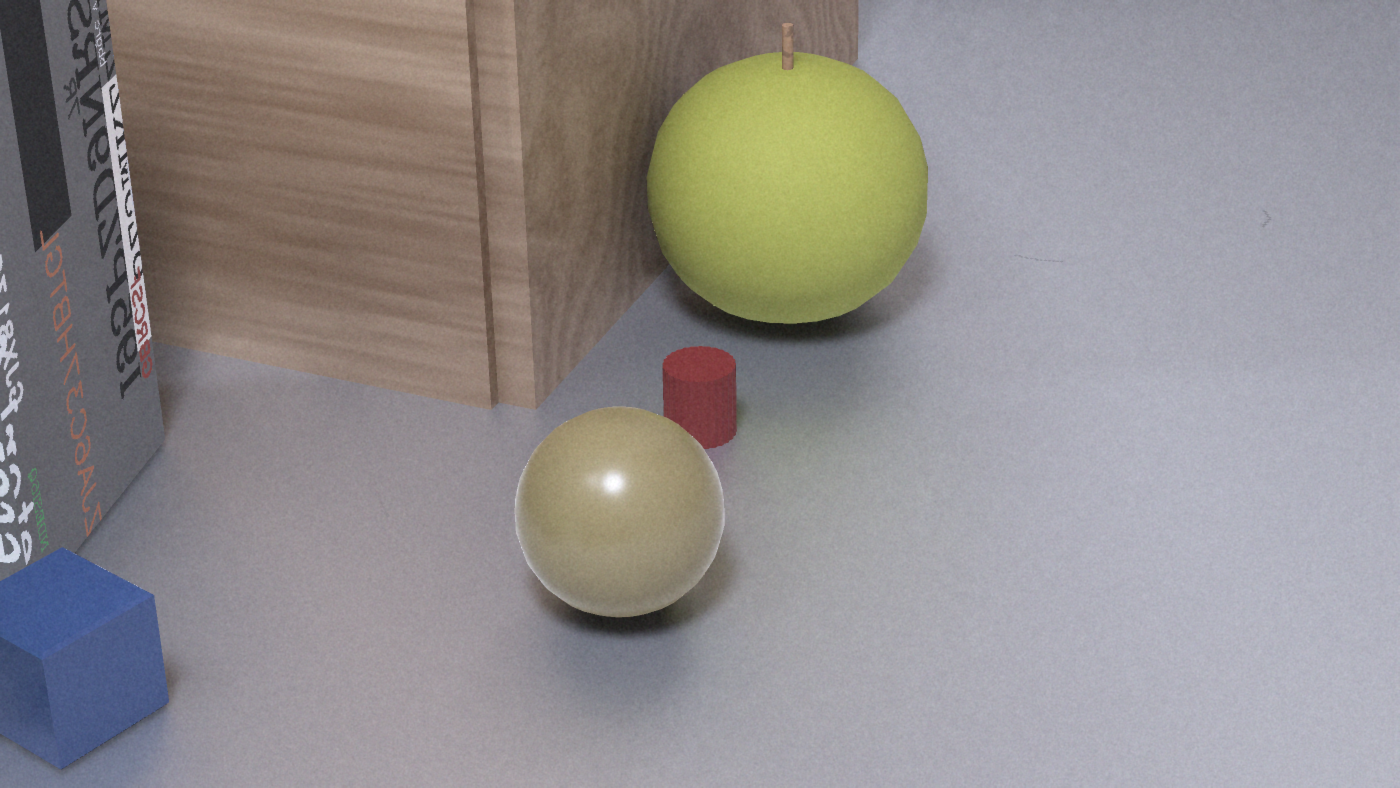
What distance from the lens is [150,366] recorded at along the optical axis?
0.567 meters

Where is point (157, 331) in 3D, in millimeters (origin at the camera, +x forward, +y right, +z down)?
(616, -123, -14)

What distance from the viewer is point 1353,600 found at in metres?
0.521

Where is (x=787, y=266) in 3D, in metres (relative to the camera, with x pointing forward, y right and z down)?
(0.589, 0.019, -0.028)

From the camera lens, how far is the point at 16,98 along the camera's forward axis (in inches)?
19.56

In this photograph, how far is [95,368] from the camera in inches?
21.32

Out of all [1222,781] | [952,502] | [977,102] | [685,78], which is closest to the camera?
[1222,781]

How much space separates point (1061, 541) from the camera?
0.540m

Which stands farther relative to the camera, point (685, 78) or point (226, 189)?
point (685, 78)

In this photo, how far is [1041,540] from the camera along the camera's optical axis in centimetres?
54.1

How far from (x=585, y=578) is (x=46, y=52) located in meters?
0.140

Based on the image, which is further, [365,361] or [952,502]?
[365,361]

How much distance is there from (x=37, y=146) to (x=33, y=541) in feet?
0.250

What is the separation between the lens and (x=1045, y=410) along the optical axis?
23.02 inches

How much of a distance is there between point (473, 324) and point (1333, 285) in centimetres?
20.3

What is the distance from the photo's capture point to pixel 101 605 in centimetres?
48.2

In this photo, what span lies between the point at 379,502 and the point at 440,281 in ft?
0.169
